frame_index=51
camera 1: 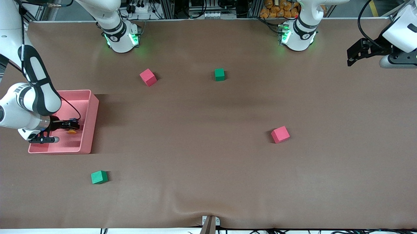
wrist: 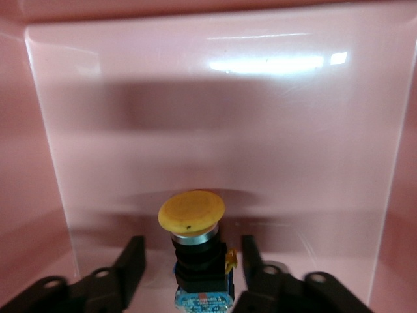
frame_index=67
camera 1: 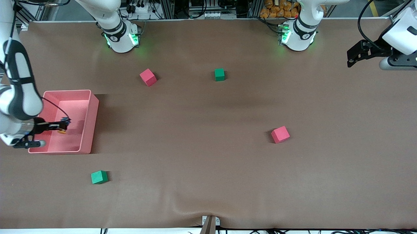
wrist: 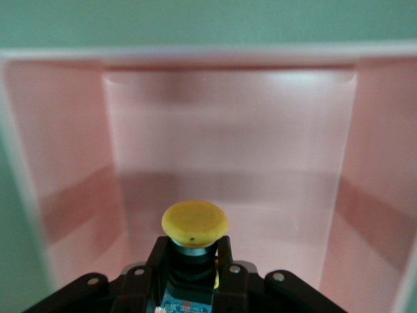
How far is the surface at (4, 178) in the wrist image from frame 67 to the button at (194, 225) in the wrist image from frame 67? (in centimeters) 26.0 cm
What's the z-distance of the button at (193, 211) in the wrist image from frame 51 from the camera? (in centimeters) 15.0 cm
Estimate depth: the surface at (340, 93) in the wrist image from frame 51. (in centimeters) 14.1 cm
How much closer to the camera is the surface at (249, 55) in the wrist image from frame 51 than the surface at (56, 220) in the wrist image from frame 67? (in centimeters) 5.2 cm
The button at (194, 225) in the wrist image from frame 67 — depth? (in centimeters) 15.3 cm
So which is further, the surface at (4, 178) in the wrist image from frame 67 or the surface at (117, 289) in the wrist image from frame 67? the surface at (4, 178) in the wrist image from frame 67
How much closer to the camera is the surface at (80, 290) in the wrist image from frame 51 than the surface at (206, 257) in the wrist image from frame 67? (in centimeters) 4.2 cm
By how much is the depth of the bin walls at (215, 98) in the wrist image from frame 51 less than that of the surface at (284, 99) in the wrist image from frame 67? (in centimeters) 6.8 cm
